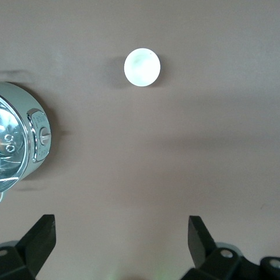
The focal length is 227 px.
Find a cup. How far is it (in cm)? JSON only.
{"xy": [142, 66], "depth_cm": 49.5}
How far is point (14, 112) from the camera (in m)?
0.46
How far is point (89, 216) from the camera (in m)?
0.66
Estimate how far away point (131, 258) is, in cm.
69.2
